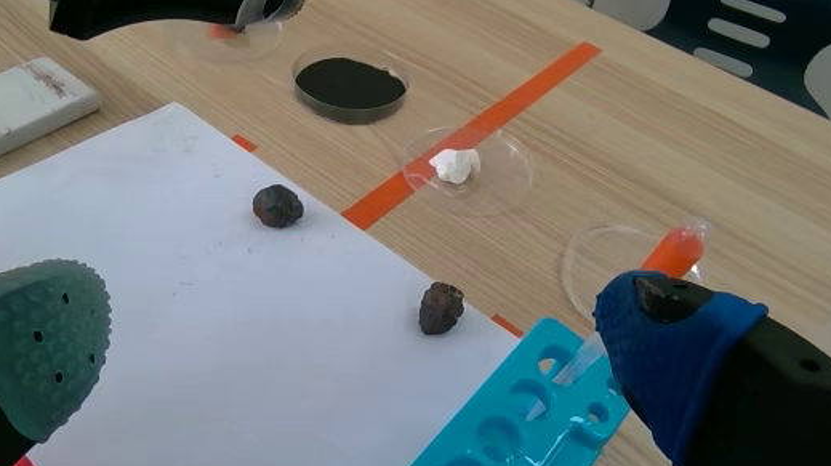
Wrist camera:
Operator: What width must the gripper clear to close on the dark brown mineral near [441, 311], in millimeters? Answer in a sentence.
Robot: To fit around the dark brown mineral near [441, 311], the fingers should spread 22 mm.
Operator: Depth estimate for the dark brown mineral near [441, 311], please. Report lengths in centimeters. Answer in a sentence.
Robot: Measured from the camera, the dark brown mineral near [441, 311] is 33.3 cm away.
